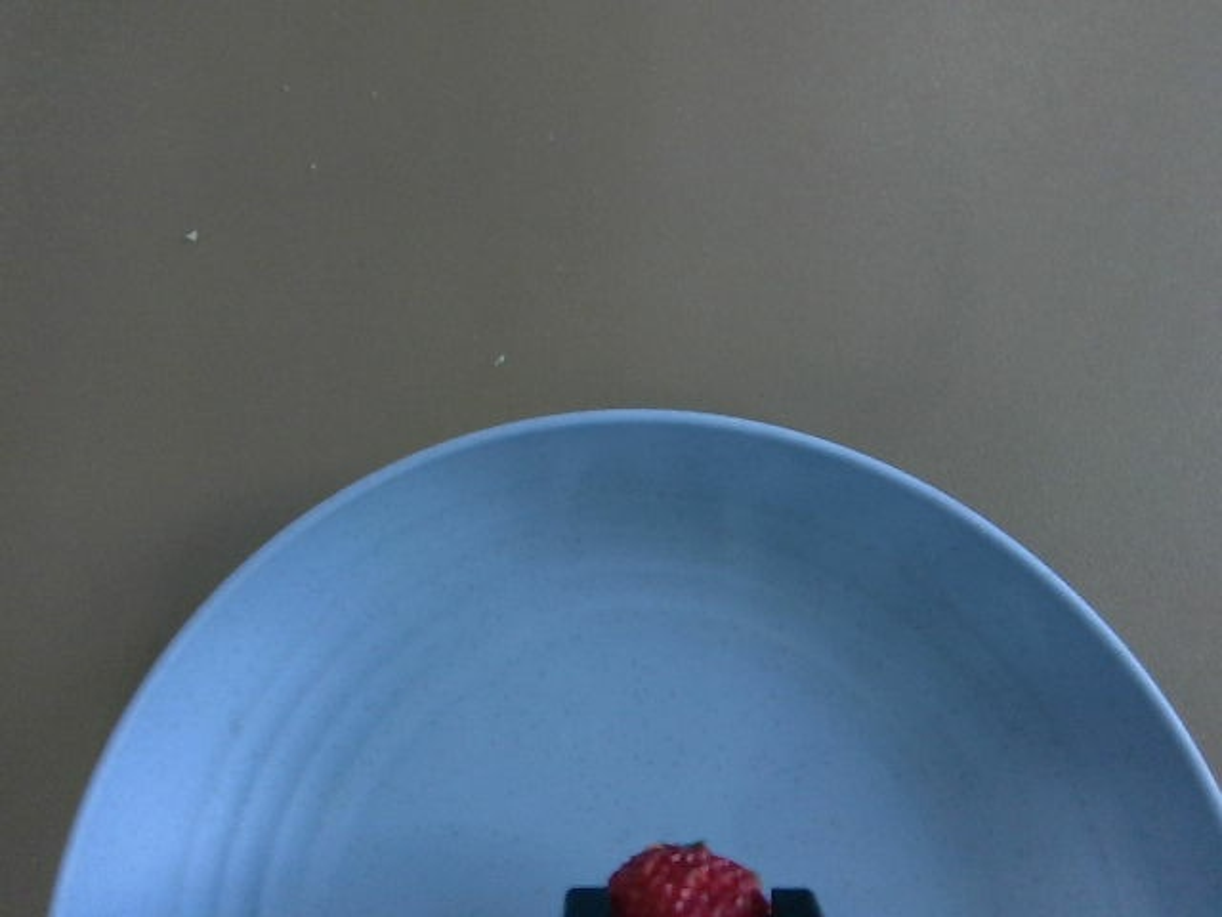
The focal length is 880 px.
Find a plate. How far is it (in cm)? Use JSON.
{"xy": [569, 640], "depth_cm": 19.3}
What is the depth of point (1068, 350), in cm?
19.7
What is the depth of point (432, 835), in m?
0.190
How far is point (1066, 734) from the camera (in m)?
0.171
